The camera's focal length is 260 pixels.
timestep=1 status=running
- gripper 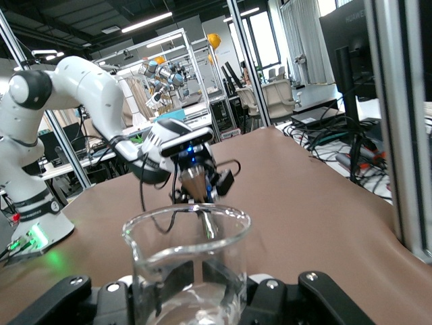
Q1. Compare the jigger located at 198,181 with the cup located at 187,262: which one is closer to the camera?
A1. the cup

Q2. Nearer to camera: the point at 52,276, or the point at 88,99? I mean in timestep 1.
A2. the point at 88,99

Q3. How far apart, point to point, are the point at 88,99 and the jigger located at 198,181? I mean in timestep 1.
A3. ~364 mm

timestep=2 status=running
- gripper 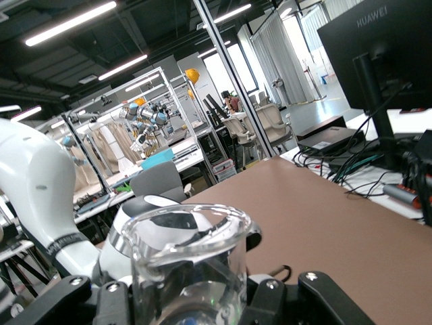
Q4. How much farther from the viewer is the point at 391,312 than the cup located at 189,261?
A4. ~254 mm

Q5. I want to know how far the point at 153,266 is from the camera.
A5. ~123 mm

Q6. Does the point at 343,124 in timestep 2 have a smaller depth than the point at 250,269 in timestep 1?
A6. no

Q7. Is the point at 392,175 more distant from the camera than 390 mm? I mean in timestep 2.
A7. yes

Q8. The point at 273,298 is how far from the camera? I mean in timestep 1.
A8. ~103 mm

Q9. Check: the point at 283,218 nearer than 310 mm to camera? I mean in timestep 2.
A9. no

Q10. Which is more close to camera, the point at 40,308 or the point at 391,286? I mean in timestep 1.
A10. the point at 40,308

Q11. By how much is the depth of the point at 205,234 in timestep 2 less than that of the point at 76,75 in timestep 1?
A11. 471 mm

